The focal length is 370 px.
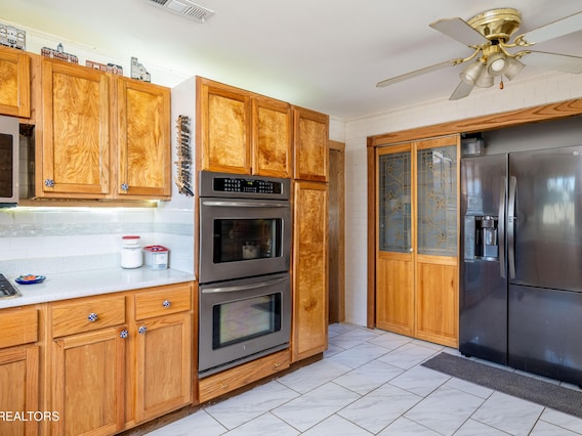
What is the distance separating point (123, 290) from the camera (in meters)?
2.15

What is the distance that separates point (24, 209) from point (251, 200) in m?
1.48

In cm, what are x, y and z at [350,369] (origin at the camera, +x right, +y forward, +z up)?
(52, 318, -132)

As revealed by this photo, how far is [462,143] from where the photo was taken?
3646 mm

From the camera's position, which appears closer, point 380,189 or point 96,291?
point 96,291

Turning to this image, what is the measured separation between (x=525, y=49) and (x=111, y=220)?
3028 mm

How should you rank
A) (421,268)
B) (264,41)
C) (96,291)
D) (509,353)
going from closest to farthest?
(96,291), (264,41), (509,353), (421,268)

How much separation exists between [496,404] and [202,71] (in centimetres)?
342

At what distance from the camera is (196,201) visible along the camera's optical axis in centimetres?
242

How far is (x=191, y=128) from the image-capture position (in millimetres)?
2510

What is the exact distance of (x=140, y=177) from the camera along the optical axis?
2534 millimetres

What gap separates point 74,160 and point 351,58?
204 cm

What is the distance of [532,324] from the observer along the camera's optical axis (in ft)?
9.92

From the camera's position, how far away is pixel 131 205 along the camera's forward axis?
276cm

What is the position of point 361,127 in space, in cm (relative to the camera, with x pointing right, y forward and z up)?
(85, 441, 109)

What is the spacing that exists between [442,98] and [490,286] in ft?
6.14

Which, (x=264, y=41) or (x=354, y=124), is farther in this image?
(x=354, y=124)

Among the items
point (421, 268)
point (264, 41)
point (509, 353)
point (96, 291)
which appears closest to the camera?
point (96, 291)

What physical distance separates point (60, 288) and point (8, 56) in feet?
4.30

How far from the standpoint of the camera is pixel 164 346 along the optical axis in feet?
7.58

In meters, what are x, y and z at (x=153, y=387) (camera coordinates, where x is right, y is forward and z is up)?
(-0.84, 2.26, -1.04)

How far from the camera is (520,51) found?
2062 millimetres

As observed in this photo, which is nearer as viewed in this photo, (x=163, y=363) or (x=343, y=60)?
(x=163, y=363)
